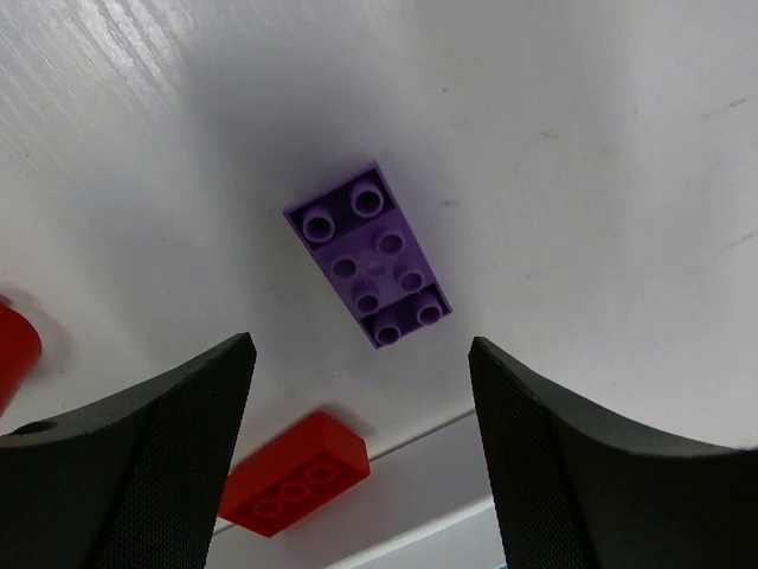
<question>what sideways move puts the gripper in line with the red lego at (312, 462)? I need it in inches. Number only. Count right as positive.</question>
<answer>-0.8</answer>
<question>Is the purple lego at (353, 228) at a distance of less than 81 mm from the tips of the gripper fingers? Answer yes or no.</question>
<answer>Yes</answer>
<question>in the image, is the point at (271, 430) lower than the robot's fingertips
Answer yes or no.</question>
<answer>Yes</answer>
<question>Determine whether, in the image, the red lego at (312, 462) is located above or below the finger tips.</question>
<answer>Below</answer>
